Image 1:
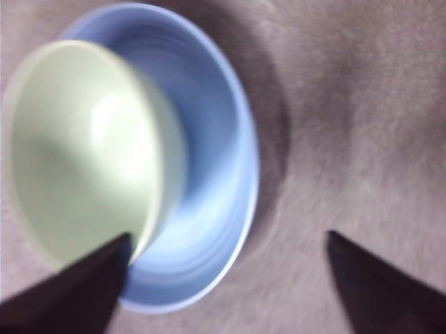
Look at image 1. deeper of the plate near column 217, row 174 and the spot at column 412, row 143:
the plate near column 217, row 174
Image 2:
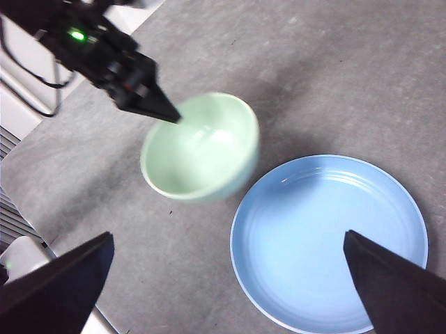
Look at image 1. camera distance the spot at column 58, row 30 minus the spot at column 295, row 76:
9 centimetres
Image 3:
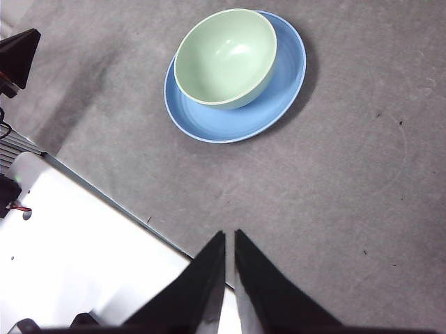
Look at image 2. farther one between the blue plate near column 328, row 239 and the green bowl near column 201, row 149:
the green bowl
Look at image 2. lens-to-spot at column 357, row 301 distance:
31 centimetres
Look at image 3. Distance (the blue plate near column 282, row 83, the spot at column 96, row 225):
32 centimetres
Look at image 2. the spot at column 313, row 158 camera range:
39 centimetres
